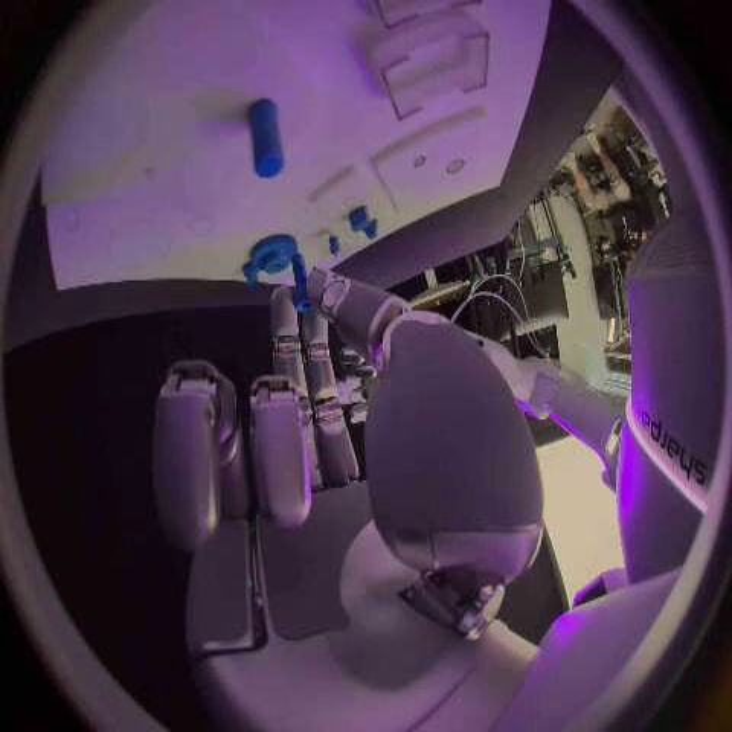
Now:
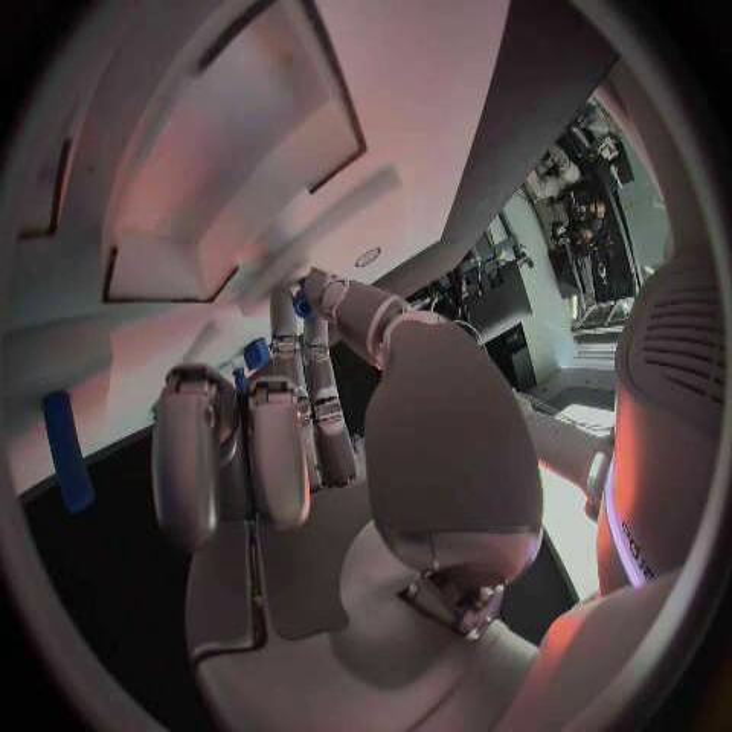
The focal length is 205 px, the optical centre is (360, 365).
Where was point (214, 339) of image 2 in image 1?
[341, 182]
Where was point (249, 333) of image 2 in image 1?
[361, 195]
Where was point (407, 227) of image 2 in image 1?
[480, 156]
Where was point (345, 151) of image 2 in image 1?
[478, 80]
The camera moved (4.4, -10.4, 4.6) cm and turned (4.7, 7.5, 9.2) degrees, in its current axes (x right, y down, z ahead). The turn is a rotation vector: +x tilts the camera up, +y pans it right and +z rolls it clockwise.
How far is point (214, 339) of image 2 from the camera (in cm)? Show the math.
Same point in image 1: (341, 182)
Lens distortion: too large to triangulate
Estimated depth ~ 12.6 cm
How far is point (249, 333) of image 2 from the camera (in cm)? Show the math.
Same point in image 1: (361, 195)
Lens distortion: too large to triangulate
Estimated depth ~ 15.3 cm
